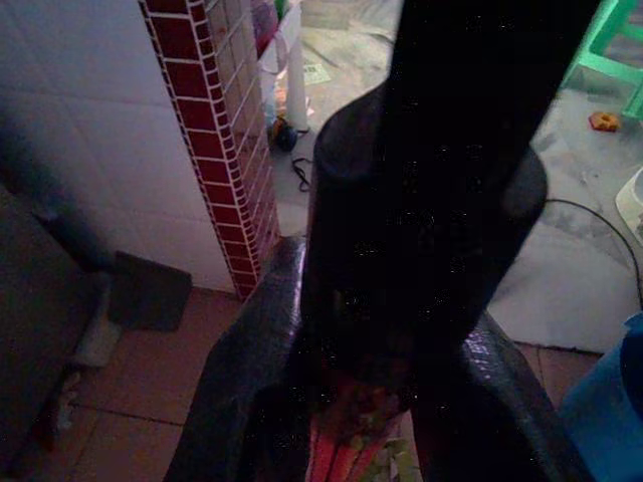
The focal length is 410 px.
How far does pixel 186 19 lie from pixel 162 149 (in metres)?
0.216

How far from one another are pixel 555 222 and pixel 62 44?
3.493ft

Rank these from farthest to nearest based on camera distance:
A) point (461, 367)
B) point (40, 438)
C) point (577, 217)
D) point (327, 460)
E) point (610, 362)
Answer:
point (577, 217)
point (40, 438)
point (610, 362)
point (327, 460)
point (461, 367)

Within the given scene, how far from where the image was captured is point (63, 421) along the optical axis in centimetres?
75.7

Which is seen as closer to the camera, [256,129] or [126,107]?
[126,107]

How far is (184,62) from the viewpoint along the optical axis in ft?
1.541

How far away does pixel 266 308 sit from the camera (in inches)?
2.65

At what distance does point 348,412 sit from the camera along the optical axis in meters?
0.077

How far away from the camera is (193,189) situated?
65.2 centimetres

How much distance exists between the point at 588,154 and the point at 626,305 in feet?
1.609

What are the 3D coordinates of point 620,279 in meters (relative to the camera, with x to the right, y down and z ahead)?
(0.683, 0.092, 0.924)

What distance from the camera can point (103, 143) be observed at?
0.616 m

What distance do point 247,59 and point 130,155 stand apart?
23.1cm

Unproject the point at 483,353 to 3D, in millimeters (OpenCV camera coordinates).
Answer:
(26, 18, 64)

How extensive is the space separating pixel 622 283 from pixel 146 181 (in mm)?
1019

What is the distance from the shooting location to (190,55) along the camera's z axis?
461mm

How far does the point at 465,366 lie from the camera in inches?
2.48

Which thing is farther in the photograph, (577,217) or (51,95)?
(577,217)

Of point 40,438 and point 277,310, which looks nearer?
point 277,310

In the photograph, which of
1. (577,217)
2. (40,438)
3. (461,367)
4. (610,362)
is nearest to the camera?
(461,367)

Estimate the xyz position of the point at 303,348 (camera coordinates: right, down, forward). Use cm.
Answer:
(-0.3, 1.7, 6.5)

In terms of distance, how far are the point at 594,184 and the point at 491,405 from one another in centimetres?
126.9

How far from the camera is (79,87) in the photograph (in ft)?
1.787
